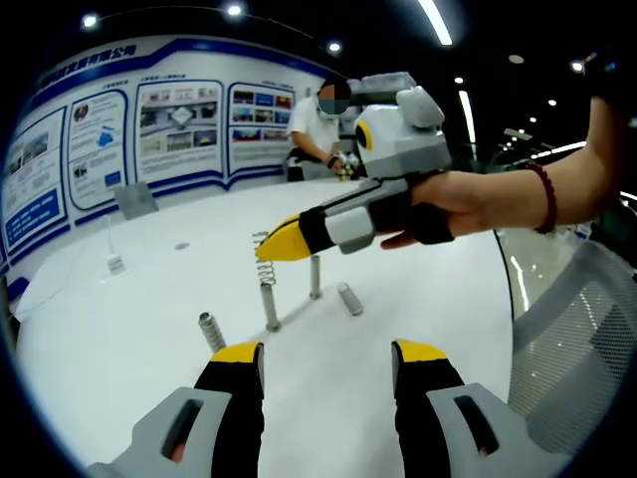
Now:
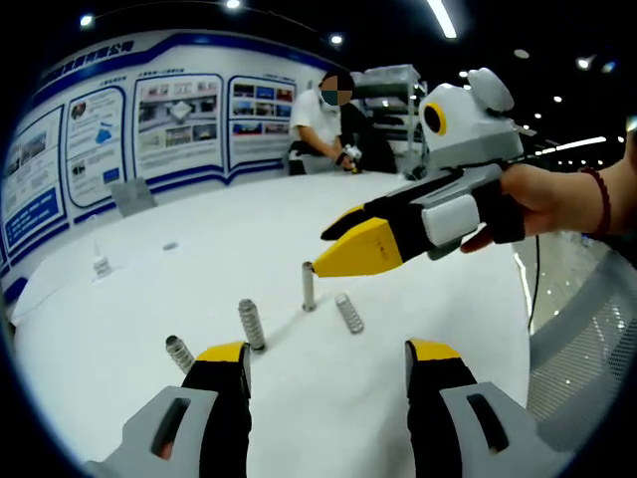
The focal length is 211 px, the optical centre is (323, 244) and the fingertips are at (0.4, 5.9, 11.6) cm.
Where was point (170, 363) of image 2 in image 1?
[199, 339]
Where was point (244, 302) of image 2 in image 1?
[263, 284]
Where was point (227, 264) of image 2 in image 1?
[238, 261]
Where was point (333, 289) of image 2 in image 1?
[335, 278]
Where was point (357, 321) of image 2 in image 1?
[357, 305]
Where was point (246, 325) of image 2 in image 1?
[265, 305]
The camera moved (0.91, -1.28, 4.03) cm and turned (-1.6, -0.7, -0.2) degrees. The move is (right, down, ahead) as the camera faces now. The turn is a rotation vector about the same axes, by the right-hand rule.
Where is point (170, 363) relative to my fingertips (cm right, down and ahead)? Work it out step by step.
Match in image 1: (199, 339)
Lens distortion: too large to triangulate
Depth by eye ≈ 14.0 cm
Right of the camera ≈ -14.9 cm
Down from the camera ≈ 11.7 cm
Offset = (right, down, depth) - fingertips = (-14.9, 11.7, 14.0) - (0.4, 5.9, 11.6) = (-15.3, 5.8, 2.4) cm
If I closed now, would that point be between the fingertips? no
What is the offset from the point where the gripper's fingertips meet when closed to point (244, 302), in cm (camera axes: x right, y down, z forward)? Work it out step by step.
Match in image 1: (263, 284)
Lens distortion: too large to triangulate
Depth by eye ≈ 15.6 cm
Right of the camera ≈ -6.4 cm
Down from the camera ≈ 4.6 cm
Offset = (right, down, depth) - fingertips = (-6.4, 4.6, 15.6) - (0.4, 5.9, 11.6) = (-6.8, -1.3, 4.0) cm
If I closed now, would that point be between the fingertips? no
